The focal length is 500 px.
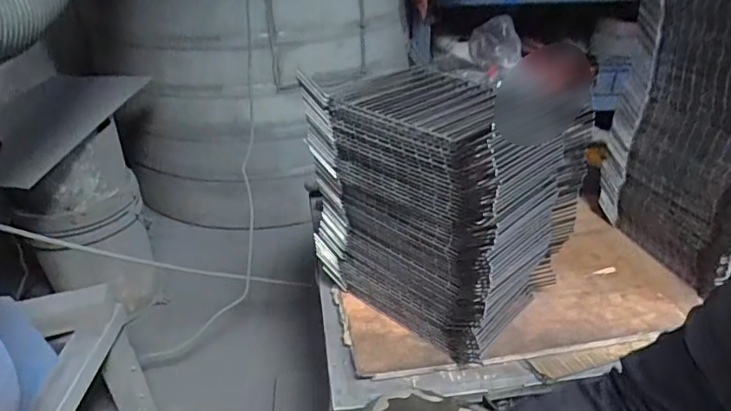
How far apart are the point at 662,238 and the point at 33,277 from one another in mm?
1446

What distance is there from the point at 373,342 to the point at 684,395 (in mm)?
413

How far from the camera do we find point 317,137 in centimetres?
64.1

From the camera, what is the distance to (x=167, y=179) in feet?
5.545

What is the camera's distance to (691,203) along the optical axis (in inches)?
31.27

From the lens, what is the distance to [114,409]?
1.041 meters

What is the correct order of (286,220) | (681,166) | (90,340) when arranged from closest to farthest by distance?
(681,166) < (90,340) < (286,220)

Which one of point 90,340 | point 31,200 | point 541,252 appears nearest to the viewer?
point 541,252

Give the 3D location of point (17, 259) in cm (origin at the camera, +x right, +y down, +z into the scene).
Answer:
(-86.0, 13.4, 124.4)

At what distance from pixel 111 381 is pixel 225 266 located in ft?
2.342

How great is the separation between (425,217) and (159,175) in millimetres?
1327

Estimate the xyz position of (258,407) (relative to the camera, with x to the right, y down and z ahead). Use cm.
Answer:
(-27.1, 51.3, 127.2)

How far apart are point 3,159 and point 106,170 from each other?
421 millimetres

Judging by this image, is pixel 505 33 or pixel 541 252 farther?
pixel 505 33

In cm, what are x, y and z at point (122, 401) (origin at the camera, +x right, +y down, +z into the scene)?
(-50.4, 40.8, 104.4)

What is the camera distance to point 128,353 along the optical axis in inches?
39.77

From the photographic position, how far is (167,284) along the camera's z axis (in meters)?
1.406

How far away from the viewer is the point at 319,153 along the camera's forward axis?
2.137ft

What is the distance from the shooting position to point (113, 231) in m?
1.278

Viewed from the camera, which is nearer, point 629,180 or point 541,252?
point 541,252

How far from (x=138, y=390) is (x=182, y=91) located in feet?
2.780

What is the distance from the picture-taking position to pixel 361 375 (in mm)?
666
